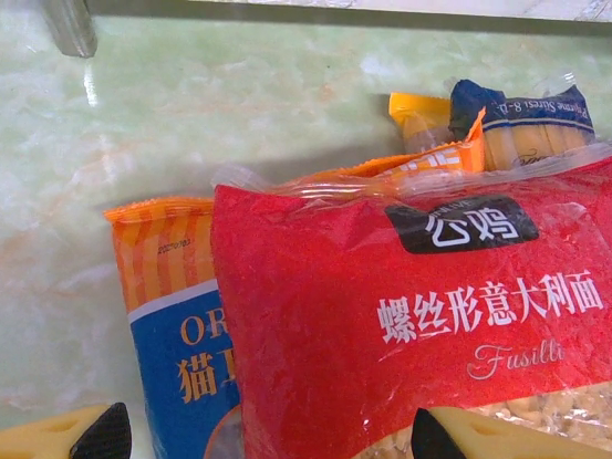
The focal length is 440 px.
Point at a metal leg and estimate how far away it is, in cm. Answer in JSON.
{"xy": [66, 17], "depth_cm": 22.4}
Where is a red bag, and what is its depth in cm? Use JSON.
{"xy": [374, 309], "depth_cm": 12.7}
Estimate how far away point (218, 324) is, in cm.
16.1
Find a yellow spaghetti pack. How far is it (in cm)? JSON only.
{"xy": [527, 129], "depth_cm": 21.1}
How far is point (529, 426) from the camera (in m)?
0.12
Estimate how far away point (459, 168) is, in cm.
18.4
